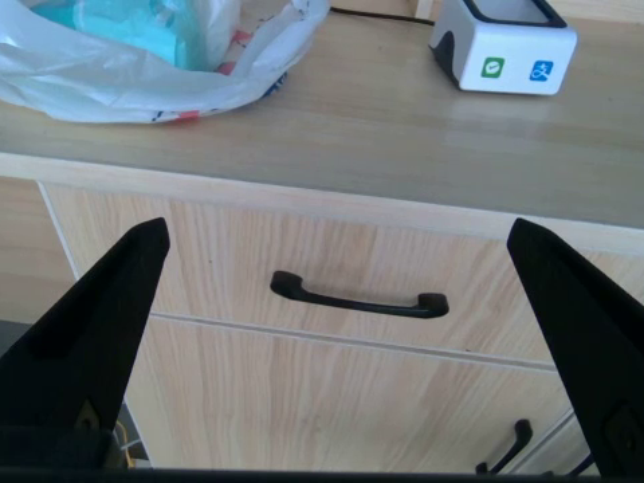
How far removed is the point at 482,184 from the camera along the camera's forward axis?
285 millimetres

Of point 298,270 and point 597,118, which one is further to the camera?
point 597,118

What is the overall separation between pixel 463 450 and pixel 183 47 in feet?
1.50

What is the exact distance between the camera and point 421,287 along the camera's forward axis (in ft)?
0.99

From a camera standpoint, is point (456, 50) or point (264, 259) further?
point (456, 50)

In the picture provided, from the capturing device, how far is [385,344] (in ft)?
1.14

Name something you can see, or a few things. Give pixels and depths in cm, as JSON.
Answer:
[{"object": "black bar handle", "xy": [358, 306], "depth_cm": 29.9}]

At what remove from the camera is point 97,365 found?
8.2cm

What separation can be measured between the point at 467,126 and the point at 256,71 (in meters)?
0.17

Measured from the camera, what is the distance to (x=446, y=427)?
434 millimetres

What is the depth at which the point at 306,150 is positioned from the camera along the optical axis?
29.3 centimetres

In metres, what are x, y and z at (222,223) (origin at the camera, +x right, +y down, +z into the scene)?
(-0.062, -0.011, 0.271)

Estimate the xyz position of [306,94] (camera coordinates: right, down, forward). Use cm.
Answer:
(-1.3, -12.0, 36.2)

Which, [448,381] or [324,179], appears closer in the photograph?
[324,179]

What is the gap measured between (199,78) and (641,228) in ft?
0.91

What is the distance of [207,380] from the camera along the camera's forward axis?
410 millimetres

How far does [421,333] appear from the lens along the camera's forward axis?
33.4 centimetres

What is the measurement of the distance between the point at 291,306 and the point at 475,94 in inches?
9.87
